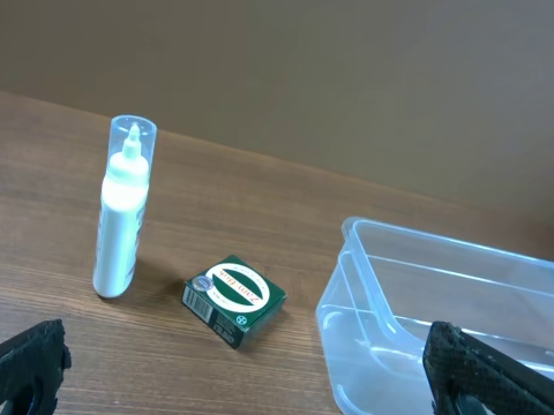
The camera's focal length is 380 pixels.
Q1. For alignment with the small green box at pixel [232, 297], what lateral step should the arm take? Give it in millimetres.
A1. 12 to the left

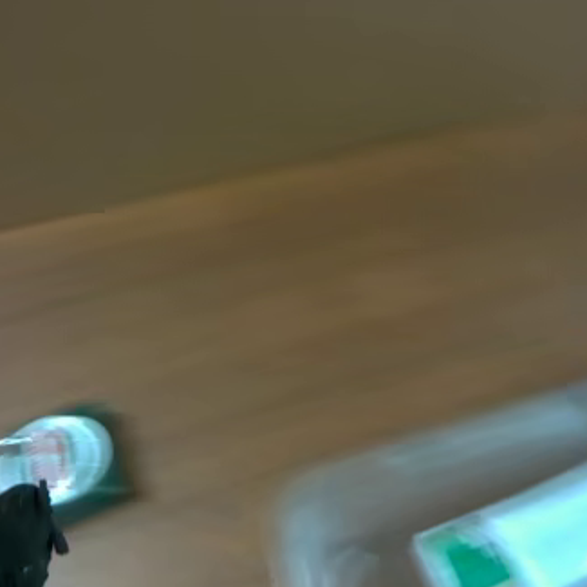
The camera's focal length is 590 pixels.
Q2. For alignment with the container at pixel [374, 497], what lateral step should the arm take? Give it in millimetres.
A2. 23 to the right

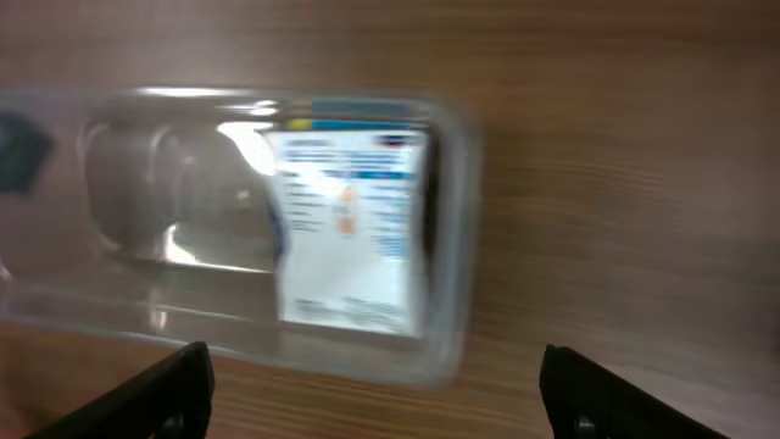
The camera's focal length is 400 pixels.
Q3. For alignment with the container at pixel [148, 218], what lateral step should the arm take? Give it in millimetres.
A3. 192 to the left

